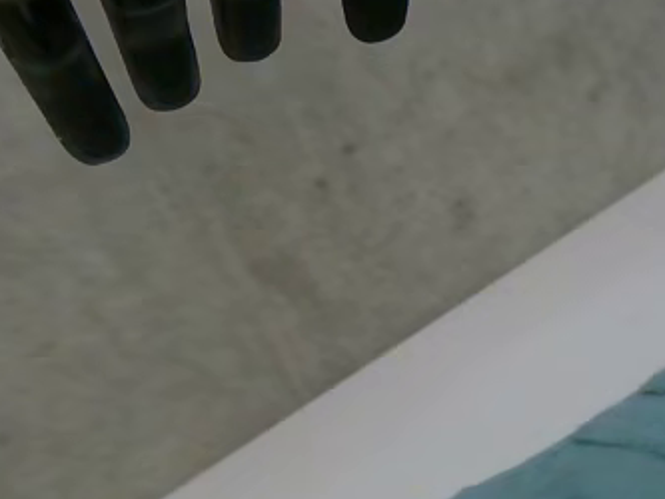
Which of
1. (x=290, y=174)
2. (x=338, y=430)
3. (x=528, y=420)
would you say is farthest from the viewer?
(x=290, y=174)

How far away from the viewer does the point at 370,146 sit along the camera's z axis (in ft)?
2.258

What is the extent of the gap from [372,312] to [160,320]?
17.9 cm

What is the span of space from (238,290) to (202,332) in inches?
1.73

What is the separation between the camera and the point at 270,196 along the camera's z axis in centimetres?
65.0

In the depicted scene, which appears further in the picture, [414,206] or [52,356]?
[414,206]

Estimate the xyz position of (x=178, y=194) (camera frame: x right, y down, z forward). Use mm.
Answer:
(-117, -41, 621)

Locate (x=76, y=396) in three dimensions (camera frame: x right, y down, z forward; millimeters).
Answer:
(-185, 108, 578)

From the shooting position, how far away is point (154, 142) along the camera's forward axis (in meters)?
0.617

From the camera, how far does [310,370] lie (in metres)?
0.650

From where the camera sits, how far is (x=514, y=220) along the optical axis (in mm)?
741

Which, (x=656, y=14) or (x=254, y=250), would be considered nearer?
(x=254, y=250)

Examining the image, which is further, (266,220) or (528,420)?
(266,220)

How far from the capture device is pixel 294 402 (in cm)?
64.1

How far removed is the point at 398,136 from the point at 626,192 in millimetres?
267

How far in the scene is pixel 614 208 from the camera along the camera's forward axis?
2.542 feet

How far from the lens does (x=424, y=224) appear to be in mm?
703

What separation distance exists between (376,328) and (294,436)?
0.133 metres

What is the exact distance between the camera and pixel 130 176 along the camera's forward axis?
23.94 inches

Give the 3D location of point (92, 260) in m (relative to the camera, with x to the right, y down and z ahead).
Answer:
(-0.174, 0.009, 0.592)

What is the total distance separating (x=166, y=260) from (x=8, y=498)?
20.3 cm

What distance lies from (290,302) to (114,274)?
13.9 cm

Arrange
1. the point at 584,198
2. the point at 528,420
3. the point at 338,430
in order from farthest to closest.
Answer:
the point at 584,198
the point at 338,430
the point at 528,420
